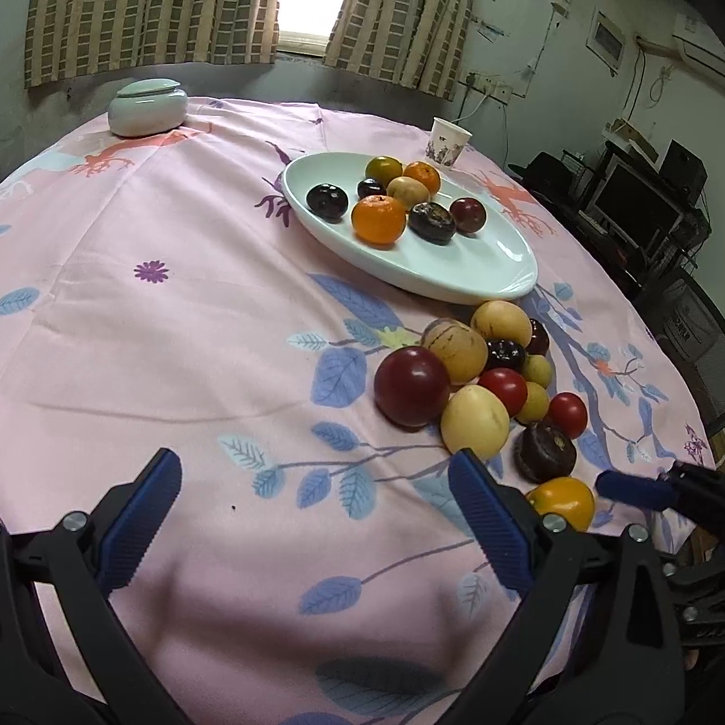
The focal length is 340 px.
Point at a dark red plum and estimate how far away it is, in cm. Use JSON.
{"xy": [411, 386], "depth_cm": 15.7}
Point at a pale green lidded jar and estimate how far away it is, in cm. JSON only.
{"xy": [148, 107], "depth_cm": 37.9}
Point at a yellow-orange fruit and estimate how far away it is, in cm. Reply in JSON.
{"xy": [562, 502], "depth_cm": 12.4}
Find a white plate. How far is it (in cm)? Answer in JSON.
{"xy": [481, 274], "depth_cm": 28.4}
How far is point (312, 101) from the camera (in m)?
0.972
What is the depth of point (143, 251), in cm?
22.6
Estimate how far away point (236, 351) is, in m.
0.185
